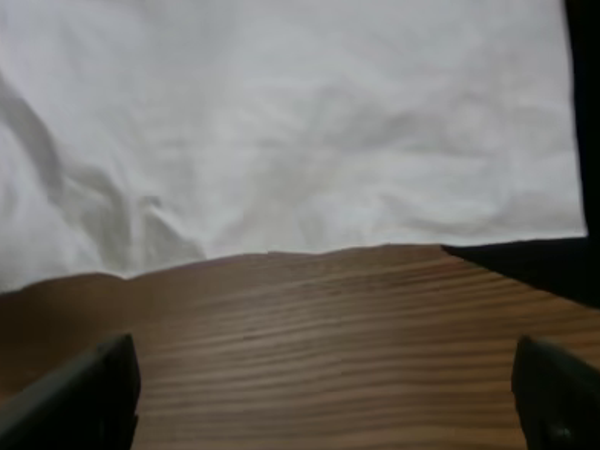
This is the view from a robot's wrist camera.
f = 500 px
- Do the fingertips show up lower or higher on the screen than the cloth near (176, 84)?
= lower
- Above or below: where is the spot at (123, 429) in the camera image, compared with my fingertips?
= below
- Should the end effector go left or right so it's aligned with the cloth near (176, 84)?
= left
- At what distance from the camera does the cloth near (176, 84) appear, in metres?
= 0.237
